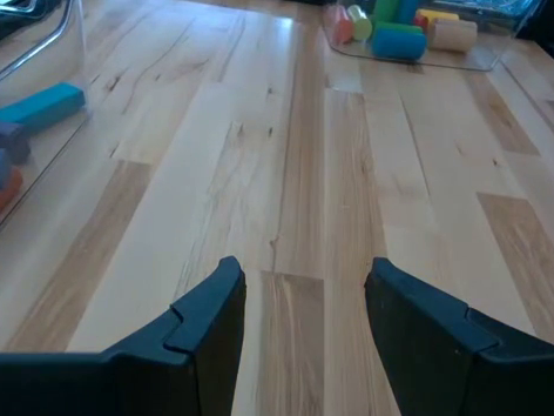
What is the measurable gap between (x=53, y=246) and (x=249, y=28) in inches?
14.63

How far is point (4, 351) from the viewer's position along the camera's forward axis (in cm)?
17.9

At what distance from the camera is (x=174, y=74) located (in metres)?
0.380

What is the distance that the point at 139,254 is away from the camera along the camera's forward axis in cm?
22.9

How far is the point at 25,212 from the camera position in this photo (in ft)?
0.781

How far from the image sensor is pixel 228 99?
36.2cm

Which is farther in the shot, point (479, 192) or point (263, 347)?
point (479, 192)

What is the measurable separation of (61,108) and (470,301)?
0.343 metres

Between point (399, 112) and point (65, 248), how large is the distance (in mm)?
324

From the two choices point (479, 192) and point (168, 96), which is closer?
point (479, 192)

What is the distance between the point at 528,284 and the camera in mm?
253

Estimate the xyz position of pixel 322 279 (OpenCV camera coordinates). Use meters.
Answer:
(0.028, 0.044, 0.235)

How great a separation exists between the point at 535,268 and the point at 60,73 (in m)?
0.430

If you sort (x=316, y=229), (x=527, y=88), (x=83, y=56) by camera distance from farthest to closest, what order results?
(x=527, y=88) → (x=83, y=56) → (x=316, y=229)

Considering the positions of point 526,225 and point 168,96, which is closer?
point 526,225

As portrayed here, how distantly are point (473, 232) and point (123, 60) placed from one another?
0.362 m

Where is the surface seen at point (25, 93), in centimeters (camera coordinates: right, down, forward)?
(-22.0, -10.0, 32.5)

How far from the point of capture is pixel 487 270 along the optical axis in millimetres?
258

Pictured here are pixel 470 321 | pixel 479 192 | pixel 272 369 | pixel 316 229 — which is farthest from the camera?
pixel 479 192

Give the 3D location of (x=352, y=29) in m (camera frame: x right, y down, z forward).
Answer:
(0.097, -0.229, 0.493)

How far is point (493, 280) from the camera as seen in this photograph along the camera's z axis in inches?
9.94

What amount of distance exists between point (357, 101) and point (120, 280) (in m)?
0.287

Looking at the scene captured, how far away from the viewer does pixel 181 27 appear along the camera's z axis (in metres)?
0.457
